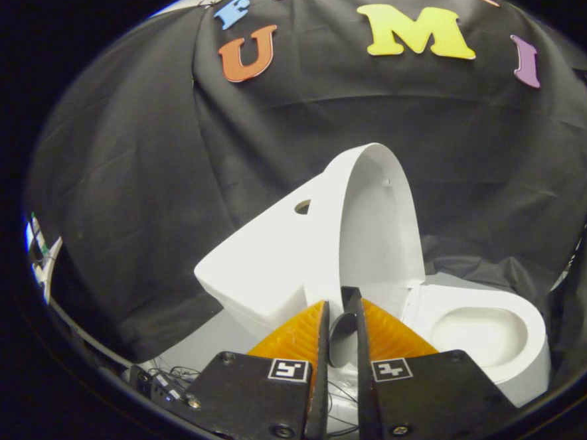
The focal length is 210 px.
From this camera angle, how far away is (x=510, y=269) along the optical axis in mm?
617

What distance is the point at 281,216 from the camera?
11.64 inches

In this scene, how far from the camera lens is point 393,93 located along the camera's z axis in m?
0.586

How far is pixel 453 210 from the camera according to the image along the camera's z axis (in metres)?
0.758

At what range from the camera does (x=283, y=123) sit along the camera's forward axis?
0.839 meters

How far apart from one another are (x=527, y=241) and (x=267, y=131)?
1.374 metres

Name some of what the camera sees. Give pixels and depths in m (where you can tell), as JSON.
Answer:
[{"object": "bowl", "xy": [485, 334]}, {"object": "toilet lid", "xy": [373, 222]}, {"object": "tank", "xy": [259, 262], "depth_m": 0.208}]

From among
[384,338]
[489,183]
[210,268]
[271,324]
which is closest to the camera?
[384,338]

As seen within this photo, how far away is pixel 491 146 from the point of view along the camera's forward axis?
1.671 feet

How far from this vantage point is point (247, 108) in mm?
833

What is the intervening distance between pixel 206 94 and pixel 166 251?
0.855 meters

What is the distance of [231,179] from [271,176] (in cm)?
20.5

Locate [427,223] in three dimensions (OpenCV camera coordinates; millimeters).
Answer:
(623, 23, 860)

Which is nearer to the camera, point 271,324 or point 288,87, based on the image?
point 271,324

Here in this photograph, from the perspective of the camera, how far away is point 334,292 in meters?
0.134

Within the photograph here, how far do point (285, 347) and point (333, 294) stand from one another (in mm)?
58

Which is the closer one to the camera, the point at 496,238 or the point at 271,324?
the point at 271,324

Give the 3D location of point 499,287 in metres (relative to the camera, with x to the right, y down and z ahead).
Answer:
(1.004, 0.419, 0.645)
